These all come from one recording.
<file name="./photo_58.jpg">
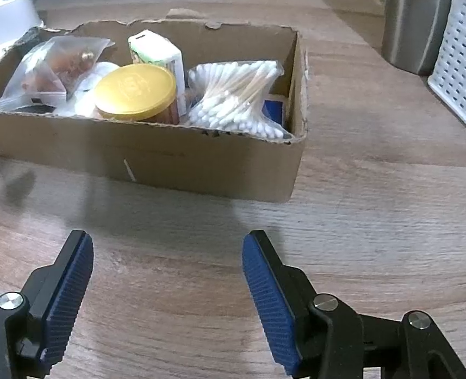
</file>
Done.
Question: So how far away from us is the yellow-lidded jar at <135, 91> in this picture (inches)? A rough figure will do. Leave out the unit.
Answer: 8

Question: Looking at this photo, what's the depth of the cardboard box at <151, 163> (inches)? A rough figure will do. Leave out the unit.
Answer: 8

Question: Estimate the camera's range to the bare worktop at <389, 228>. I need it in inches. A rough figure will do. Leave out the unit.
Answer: 9

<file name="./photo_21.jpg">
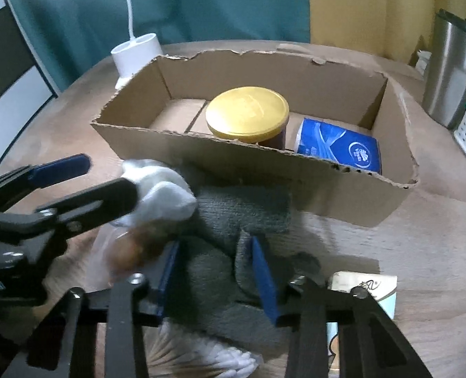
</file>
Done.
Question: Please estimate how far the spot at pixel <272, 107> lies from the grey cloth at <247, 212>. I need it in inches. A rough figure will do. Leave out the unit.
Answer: 3

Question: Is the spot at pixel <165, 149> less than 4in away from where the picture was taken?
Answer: no

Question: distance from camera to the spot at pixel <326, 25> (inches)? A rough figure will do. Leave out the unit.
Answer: 12

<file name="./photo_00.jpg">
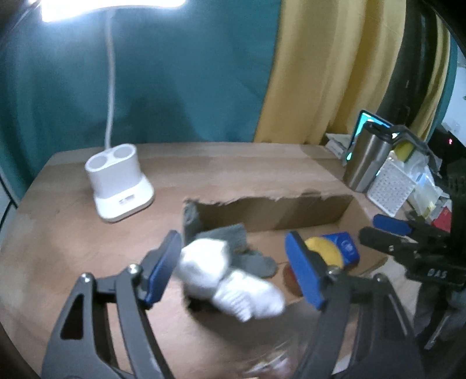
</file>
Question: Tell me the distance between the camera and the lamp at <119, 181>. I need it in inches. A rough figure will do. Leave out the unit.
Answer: 10

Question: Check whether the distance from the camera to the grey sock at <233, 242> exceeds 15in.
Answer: no

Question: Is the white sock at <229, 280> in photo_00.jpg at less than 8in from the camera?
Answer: yes

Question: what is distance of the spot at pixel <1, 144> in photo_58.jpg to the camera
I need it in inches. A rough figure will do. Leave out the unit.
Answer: 9

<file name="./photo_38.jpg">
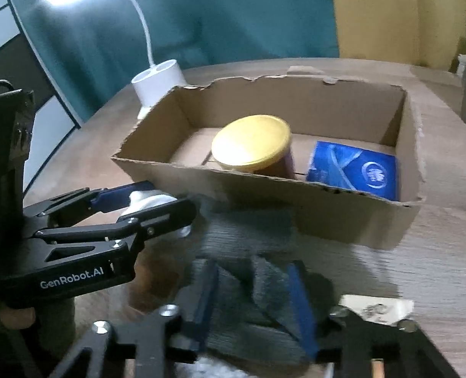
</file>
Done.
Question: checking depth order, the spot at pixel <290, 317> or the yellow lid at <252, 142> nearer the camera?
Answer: spot at pixel <290, 317>

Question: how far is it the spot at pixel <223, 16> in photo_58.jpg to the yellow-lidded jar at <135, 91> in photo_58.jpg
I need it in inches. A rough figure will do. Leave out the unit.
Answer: 10

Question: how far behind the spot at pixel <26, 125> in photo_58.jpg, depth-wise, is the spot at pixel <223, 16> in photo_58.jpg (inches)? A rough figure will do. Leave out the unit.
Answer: 8

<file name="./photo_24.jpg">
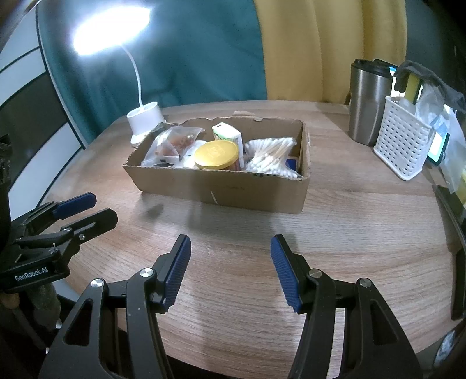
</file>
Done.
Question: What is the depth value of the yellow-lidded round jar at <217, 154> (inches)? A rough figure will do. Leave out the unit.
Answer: 8

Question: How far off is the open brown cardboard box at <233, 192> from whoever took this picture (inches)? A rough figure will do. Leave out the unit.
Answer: 8

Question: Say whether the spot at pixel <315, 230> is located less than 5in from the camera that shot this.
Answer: no

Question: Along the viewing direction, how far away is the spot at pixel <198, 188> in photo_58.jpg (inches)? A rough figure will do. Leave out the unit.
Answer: 9

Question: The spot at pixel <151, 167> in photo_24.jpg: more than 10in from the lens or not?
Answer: no

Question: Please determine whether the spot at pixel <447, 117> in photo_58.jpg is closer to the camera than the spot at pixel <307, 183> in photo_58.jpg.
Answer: no

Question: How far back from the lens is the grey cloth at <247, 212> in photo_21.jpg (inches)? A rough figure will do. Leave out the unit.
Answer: 5

